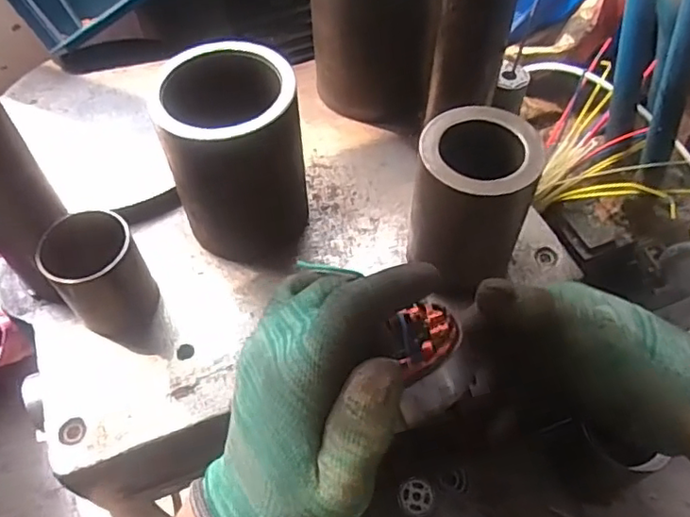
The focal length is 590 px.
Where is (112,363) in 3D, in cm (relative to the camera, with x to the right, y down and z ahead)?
(-19.4, 8.8, 47.9)

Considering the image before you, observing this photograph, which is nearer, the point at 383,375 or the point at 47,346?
the point at 383,375

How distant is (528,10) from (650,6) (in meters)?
0.248

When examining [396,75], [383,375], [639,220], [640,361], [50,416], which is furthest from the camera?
[639,220]

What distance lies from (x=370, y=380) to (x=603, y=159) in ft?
1.697

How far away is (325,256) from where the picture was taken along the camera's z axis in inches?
21.01

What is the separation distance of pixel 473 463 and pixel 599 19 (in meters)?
0.599

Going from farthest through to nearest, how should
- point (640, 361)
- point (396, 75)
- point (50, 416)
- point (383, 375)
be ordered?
1. point (396, 75)
2. point (50, 416)
3. point (640, 361)
4. point (383, 375)

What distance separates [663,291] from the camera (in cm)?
66.2

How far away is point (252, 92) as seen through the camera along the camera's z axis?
44.5 centimetres

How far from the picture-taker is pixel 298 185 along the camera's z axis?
523 millimetres

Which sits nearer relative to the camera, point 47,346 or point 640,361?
point 640,361

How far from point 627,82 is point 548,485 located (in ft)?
1.754

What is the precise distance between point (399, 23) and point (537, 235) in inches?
9.19

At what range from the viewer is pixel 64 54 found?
665 millimetres

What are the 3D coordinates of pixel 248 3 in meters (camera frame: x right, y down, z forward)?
(-0.130, -0.341, 0.782)

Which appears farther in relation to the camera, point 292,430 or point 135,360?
point 135,360

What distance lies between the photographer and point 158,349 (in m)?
0.487

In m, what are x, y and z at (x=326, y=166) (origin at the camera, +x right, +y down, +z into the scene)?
(-0.021, -0.094, 0.599)

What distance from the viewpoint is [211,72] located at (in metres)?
0.459

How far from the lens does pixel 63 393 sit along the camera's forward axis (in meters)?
0.463

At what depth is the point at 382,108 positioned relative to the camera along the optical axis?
2.014ft

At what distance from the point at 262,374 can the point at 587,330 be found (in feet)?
0.516
